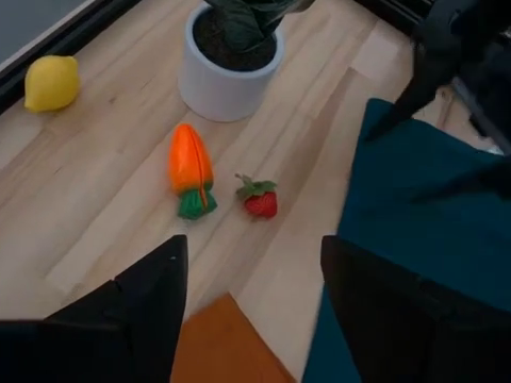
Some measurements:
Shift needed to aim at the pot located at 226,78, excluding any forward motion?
left: 0.010 m / up: 0.049 m
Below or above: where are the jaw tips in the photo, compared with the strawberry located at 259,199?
below
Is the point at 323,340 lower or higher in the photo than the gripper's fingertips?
lower
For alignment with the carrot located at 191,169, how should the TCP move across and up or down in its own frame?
left: 0.040 m / down: 0.027 m
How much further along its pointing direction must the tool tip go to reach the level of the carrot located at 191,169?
0.196 m
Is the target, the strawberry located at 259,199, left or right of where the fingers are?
right
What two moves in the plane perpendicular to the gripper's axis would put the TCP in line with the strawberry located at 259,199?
right: 0.021 m / down: 0.058 m
